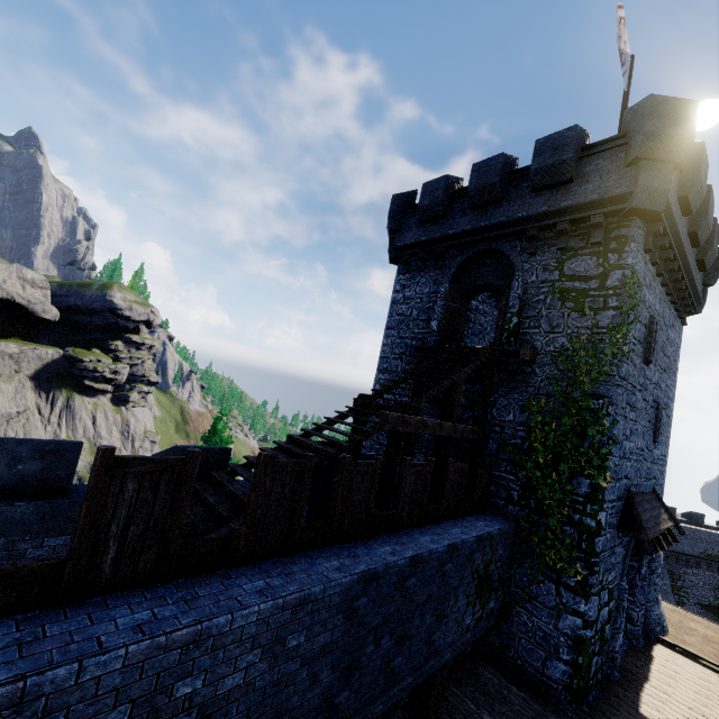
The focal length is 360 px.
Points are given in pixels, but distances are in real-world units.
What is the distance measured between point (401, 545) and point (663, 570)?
42818 mm

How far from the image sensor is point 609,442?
1021 cm

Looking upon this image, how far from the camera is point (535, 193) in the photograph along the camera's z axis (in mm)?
12836

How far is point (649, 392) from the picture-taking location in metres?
13.0

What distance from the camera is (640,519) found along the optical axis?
10.9 metres

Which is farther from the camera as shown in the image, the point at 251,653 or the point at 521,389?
the point at 521,389

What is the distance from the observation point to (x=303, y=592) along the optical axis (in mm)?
5145

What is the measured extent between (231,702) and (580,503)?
9.74 metres

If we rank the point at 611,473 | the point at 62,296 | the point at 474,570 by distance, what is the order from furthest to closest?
the point at 62,296, the point at 611,473, the point at 474,570

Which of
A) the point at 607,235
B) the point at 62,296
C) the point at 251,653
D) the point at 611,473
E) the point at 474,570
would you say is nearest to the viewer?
the point at 251,653

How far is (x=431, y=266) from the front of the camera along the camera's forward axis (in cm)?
1631

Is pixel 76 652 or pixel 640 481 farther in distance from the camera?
pixel 640 481

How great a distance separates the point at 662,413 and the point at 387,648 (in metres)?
13.9

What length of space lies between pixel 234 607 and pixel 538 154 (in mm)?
15171

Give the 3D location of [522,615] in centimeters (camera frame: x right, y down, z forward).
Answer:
(483, 756, 1063)

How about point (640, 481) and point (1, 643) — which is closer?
point (1, 643)

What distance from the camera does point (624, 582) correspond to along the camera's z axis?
1166 cm

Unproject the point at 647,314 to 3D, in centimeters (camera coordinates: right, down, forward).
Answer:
(963, -152, 1201)

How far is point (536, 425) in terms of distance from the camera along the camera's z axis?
1153cm

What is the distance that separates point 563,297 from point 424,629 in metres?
10.3

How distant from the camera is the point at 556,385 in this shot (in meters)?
11.3

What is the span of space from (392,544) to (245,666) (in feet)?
12.1

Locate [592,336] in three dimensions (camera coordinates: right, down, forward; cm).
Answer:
(708, -70, 1091)
